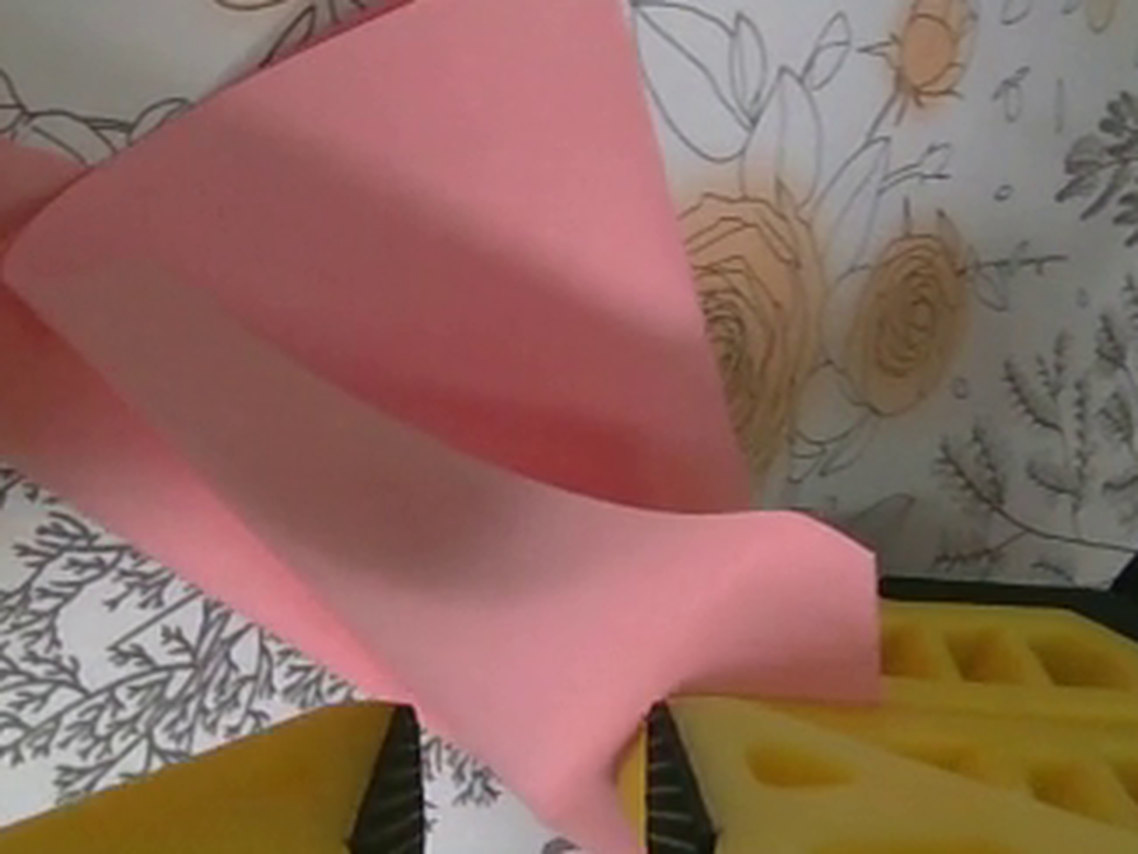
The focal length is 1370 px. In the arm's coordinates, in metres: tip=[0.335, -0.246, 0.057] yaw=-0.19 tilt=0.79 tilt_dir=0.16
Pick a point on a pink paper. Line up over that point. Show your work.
Pink paper: at (351, 344)
Going straight down, the gripper lands at: (231, 584)
Gap right in the image ~ 0.013 m
Gap up in the image ~ 0.020 m
Image right, in the arm's axes = (cos(yaw), sin(yaw)) = (cos(-0.19), sin(-0.19)) = (0.982, -0.189)
Image up, in the arm's axes = (-sin(yaw), cos(yaw)) = (0.189, 0.982)
Move = gap right * image right + gap up * image up = 0.013 * (0.982, -0.189) + 0.020 * (0.189, 0.982) = (0.017, 0.017) m
Target = tip + move = (0.335, -0.246) + (0.017, 0.017) = (0.352, -0.229) m
Length of the move = sqrt(0.017**2 + 0.017**2) = 0.024 m
Lined up to begin with (within 0.02 m)? 0.024 >= 0.02, so no
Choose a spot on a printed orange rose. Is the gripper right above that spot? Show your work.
Printed orange rose: at (758, 267)
Going straight down, the gripper lands at: (231, 584)
Gap right in the image ~ 0.074 m
Gap up in the image ~ 0.017 m
Image right, in the arm's axes = (cos(yaw), sin(yaw)) = (cos(-0.19), sin(-0.19)) = (0.982, -0.189)
Image up, in the arm's axes = (-sin(yaw), cos(yaw)) = (0.189, 0.982)
Move = gap right * image right + gap up * image up = 0.074 * (0.982, -0.189) + 0.017 * (0.189, 0.982) = (0.076, 0.003) m
Target = tip + move = (0.335, -0.246) + (0.076, 0.003) = (0.411, -0.243) m
Length of the move = sqrt(0.076**2 + 0.003**2) = 0.076 m
Lined up (within 0.02 m)? 0.076 >= 0.02, so no
